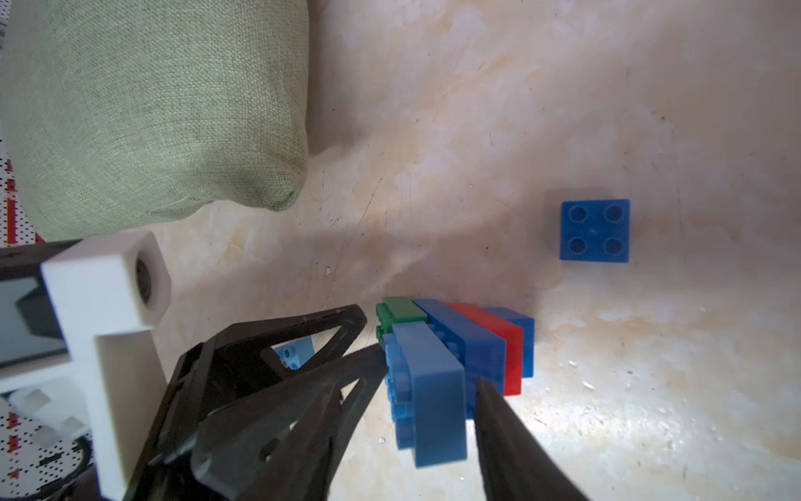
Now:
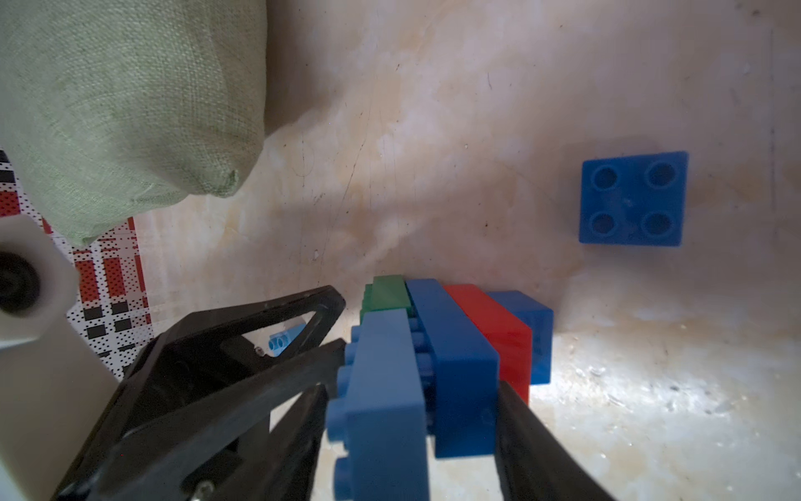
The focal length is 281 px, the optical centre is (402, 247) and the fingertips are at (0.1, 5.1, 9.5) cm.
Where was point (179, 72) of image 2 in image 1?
[258, 110]
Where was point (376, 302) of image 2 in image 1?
[398, 313]
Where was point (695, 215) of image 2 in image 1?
[636, 243]
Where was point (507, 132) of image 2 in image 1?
[504, 178]
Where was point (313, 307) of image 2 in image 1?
[341, 322]
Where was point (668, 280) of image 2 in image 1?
[622, 289]
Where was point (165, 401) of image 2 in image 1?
[222, 395]
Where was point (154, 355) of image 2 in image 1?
[207, 358]
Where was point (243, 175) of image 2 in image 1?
[298, 194]
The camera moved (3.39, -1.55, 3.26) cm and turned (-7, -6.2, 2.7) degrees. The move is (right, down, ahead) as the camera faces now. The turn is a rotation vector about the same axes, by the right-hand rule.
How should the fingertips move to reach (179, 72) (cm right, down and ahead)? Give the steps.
In image 1: (258, 110)
Lens distortion: small
With the camera's turn undone = (258, 110) rotated by (7, 6.2, -2.7) degrees = (279, 80)
Disparity in x = 279 − 179 = 100 px
Pixels from centre = 279 − 402 = -123 px
Depth = (focal length × move right − pixels from centre × move ahead) ÷ disparity = (281 × 3.39 − (-123) × 3.26) ÷ 100 = (952.59 − (-400.98)) ÷ 100 = 1353.57 ÷ 100 = 13.5 cm
Right of the camera ≈ -10.8 cm
Down from the camera ≈ -7.8 cm
Offset = (right, down, depth) − fingertips = (-10.8, -7.8, 13.5) − (0.1, 5.1, 9.5) = (-10.9, -12.9, 4.0) cm
Between the fingers? no
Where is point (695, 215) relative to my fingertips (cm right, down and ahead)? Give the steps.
In image 1: (636, 243)
Lens distortion: small
With the camera's turn undone = (636, 243) rotated by (7, 6.2, -2.7) degrees = (695, 193)
Disparity in y = 193 − 215 = -22 px
Pixels from centre = 193 − 247 = -54 px
Depth = (focal length × move down − pixels from centre × move ahead) ÷ disparity = (281 × (-1.55) − (-54) × 3.26) ÷ (-22) = (-435.55 − (-176.04)) ÷ (-22) = -259.51 ÷ (-22) = 11.8 cm
Right of the camera = (x − centre x) × depth ÷ focal length = (695 − 402) × 11.8 ÷ 281 = 12.3 cm
Down from the camera = (y − centre y) × depth ÷ focal length = (215 − 247) × 11.8 ÷ 281 = -1.3 cm
Offset = (right, down, depth) − fingertips = (12.3, -1.3, 11.8) − (0.1, 5.1, 9.5) = (12.2, -6.4, 2.3) cm
Between the fingers? no
